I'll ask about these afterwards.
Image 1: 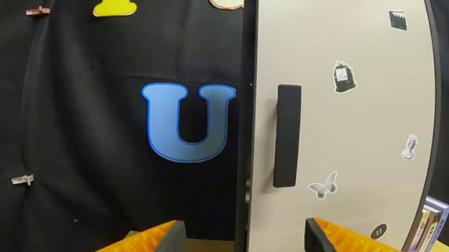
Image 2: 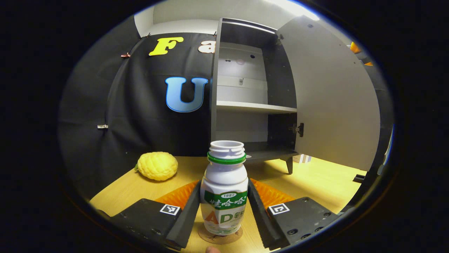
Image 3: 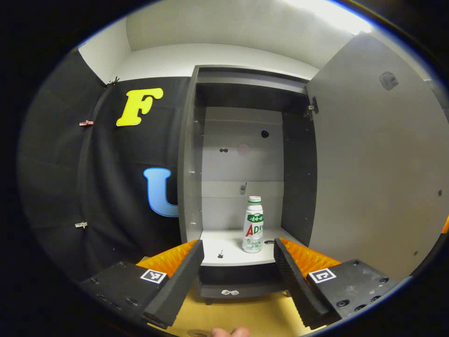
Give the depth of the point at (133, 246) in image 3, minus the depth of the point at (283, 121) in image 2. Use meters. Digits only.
0.178
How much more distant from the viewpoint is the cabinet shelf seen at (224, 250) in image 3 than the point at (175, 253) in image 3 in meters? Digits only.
0.301
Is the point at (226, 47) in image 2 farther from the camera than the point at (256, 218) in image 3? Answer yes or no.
yes
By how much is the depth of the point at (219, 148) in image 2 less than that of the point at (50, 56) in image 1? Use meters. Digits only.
0.676
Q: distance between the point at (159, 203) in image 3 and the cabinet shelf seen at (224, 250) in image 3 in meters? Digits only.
0.491
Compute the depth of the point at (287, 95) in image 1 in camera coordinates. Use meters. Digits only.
0.300
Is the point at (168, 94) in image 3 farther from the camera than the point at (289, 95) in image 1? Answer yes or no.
yes
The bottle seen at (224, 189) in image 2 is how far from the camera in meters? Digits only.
0.090
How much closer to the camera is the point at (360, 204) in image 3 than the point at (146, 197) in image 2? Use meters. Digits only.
0.048
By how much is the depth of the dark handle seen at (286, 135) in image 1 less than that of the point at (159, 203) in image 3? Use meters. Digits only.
0.437
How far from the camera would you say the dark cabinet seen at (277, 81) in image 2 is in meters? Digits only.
0.542
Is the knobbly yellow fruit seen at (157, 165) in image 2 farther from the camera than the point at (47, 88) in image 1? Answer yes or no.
no
